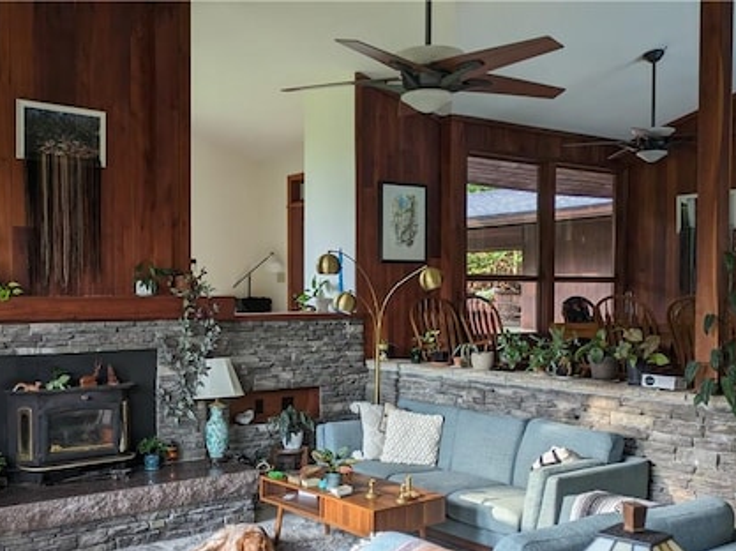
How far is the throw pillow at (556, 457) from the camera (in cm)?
489.1
